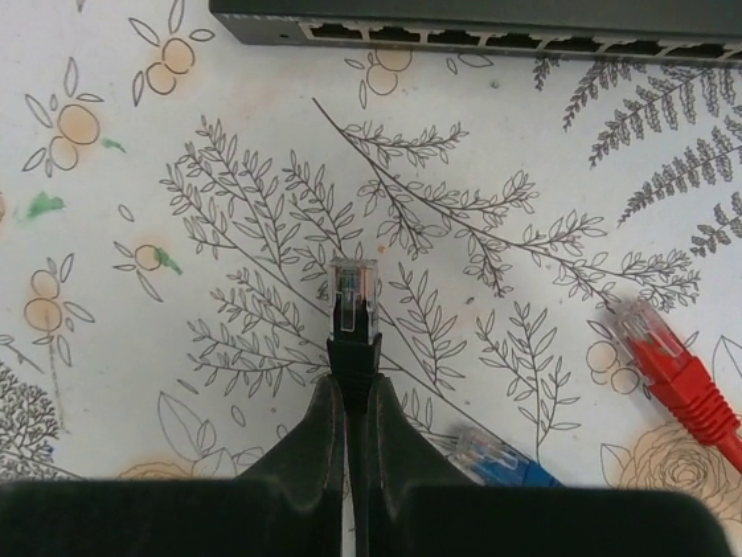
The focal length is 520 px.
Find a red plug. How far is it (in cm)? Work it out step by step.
Position in the image: (676, 376)
Opposite edges: (687, 428), (722, 396)
Apparent span = √((722 − 687)² + (428 − 396)²) = 47 px
Real span ≈ 1.3 cm
Distance = focal length × real span / apparent span = 520 × 1.3 / 47 = 14.4 cm
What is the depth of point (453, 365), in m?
0.159
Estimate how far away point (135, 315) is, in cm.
16.4
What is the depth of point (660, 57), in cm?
13.1
